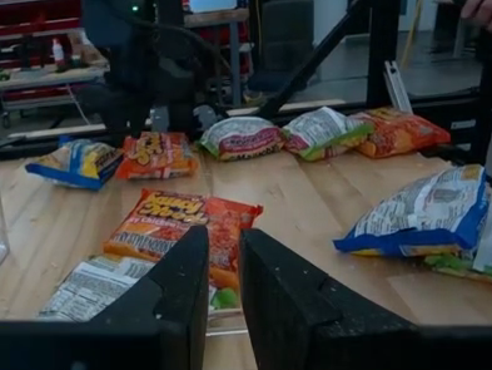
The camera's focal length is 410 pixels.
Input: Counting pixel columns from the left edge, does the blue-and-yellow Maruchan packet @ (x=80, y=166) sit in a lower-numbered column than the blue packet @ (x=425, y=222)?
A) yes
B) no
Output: A
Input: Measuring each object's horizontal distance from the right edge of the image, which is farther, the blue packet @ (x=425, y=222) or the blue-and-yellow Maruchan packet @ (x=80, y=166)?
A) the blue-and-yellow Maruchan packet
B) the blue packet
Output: A
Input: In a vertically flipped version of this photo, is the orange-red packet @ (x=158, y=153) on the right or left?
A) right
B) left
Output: B
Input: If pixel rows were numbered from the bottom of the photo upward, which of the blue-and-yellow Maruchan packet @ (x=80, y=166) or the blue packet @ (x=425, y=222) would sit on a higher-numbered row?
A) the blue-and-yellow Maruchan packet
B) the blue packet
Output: A
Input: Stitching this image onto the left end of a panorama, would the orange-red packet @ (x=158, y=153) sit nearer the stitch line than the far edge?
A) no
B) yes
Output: A
